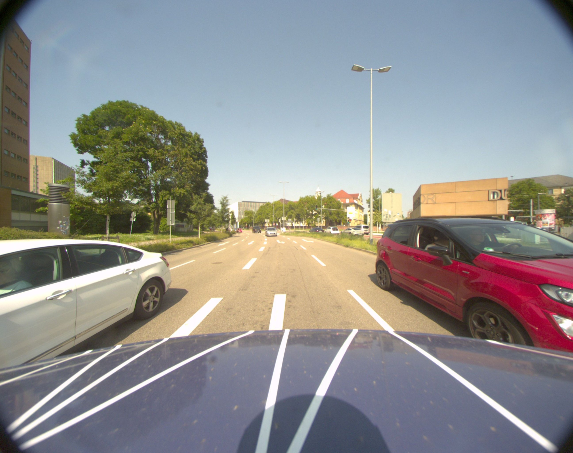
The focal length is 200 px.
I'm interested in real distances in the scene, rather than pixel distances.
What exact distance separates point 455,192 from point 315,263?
29660 mm

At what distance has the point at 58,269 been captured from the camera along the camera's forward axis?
231 centimetres

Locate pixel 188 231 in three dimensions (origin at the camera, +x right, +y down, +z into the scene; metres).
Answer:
(-20.83, 0.68, 42.45)

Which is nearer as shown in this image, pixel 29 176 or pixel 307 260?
pixel 307 260

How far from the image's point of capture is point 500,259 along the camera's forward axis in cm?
336

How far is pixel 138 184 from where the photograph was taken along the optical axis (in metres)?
11.1

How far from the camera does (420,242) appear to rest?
361 cm

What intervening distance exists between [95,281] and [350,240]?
14.3 meters

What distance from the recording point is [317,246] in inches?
662

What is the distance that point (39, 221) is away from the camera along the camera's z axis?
2158 centimetres

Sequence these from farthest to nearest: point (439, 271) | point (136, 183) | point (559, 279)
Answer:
1. point (136, 183)
2. point (439, 271)
3. point (559, 279)

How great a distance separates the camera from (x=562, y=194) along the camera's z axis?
74.2 meters

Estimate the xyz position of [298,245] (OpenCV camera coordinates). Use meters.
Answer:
(0.97, 1.47, 17.92)

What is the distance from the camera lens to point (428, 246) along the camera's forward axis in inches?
146

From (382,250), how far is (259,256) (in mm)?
8252

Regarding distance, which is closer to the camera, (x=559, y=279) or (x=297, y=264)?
(x=559, y=279)

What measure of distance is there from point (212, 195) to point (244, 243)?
16897 mm

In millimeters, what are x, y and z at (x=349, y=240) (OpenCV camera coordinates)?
(4631, 870, 15124)

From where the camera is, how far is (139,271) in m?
3.46

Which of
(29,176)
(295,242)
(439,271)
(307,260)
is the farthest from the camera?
(29,176)

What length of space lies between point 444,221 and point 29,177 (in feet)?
247

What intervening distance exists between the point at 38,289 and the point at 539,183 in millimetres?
126237

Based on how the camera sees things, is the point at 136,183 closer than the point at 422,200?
Yes
